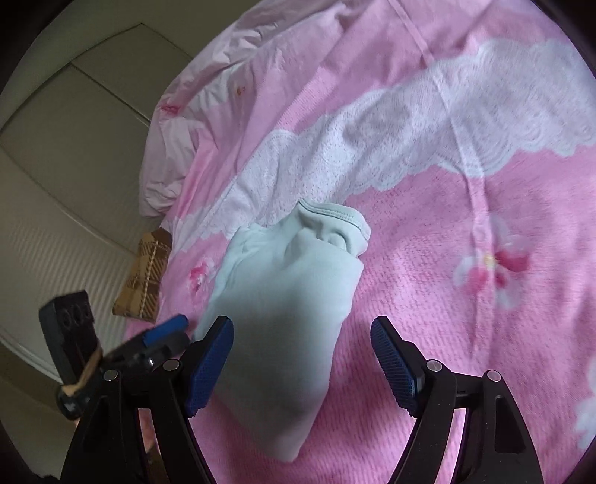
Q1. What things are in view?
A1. A folded pale cloth, pink floral bedding, a small brown patterned item, a padded headboard, a black device and black gripper fingers are in view.

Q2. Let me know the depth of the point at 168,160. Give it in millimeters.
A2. 558

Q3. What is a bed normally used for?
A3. Sleeping or resting

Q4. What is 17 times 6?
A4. 17 times 6 is 102.

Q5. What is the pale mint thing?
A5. A folded piece of fabric

